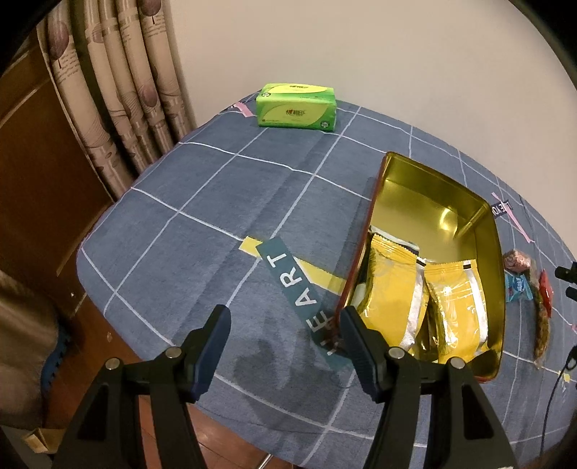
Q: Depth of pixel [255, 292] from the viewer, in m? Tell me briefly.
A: Seen from the camera, pixel [255, 292] lies at a depth of 0.196 m.
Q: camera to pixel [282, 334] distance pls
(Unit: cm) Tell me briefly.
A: The z-distance from the camera to pixel [282, 334] is 17.7 cm.
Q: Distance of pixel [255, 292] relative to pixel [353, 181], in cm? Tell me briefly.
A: As the crow flies, pixel [353, 181] to pixel [255, 292] is 19.0 cm.
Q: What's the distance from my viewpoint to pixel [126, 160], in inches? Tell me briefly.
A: Relative to the camera, pixel [126, 160] sits at a depth of 22.1 in.
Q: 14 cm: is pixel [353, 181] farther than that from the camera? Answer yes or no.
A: yes
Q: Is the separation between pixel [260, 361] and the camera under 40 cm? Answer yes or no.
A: yes
